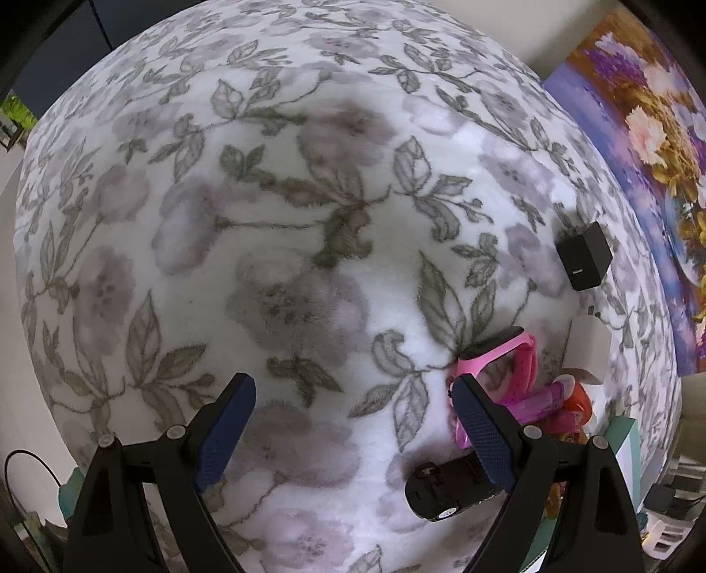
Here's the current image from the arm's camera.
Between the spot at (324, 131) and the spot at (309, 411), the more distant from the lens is the spot at (324, 131).
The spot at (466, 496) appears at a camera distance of 104 mm.
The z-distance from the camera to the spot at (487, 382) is 143 mm.
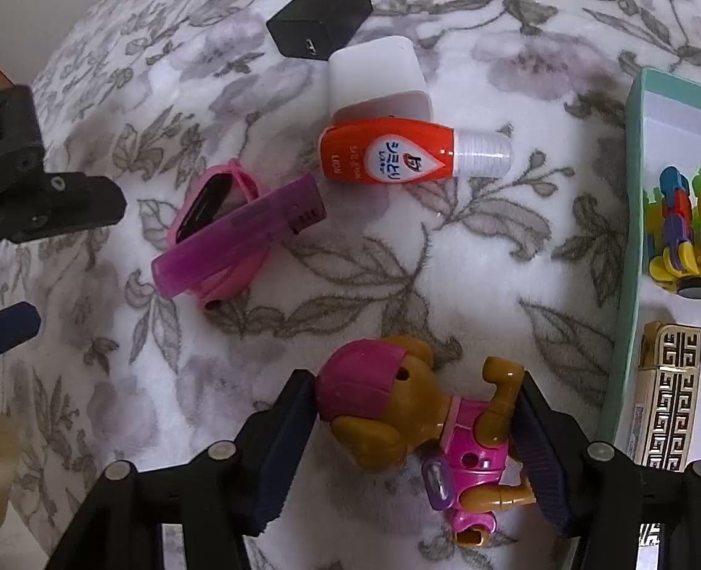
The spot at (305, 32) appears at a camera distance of 171 mm.
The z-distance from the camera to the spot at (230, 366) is 155 mm.
